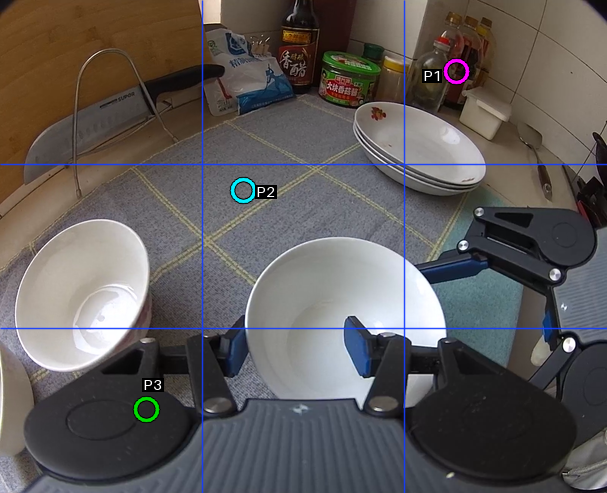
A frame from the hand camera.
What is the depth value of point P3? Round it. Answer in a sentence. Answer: Along the camera's viewing axis, point P3 is 2 in out.
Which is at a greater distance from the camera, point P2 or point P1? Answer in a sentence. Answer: Given point P2 and point P1, the farther one from the lens is point P1.
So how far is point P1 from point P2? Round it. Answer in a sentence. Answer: The Euclidean distance from point P1 to point P2 measures 23 in.
